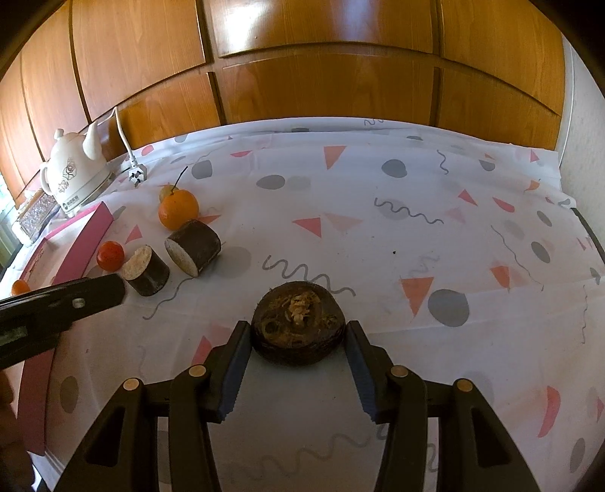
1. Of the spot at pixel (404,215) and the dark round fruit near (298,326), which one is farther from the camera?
The spot at pixel (404,215)
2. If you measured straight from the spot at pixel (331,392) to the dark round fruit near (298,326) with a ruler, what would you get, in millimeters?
38 millimeters
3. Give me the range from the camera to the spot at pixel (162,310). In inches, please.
5.5 inches
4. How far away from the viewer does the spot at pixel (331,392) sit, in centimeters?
10.0 centimeters
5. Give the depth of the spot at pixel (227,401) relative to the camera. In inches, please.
2.7 inches
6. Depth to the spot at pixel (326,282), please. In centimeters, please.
14.7 centimeters
